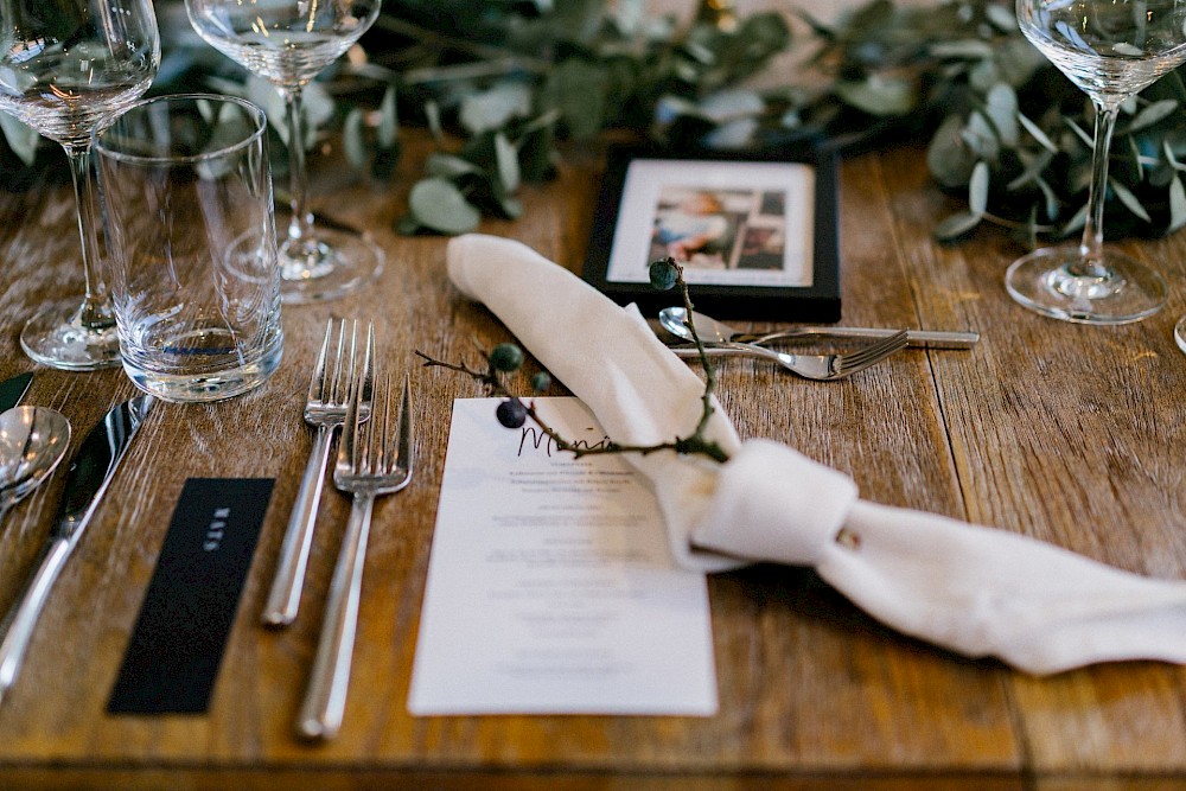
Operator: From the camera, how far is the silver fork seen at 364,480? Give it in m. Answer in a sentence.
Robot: From the viewpoint of this photo, the silver fork seen at 364,480 is 0.694 m away.
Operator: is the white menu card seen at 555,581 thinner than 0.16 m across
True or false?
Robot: True.
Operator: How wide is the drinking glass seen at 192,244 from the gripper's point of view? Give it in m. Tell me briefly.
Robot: The drinking glass seen at 192,244 is roughly 0.074 m across.
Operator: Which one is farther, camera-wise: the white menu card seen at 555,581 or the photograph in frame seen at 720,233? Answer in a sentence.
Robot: Of the white menu card seen at 555,581 and the photograph in frame seen at 720,233, the more remote from the camera is the photograph in frame.
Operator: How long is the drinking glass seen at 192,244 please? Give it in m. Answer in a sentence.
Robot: The overall length of the drinking glass seen at 192,244 works out to 0.133 m.
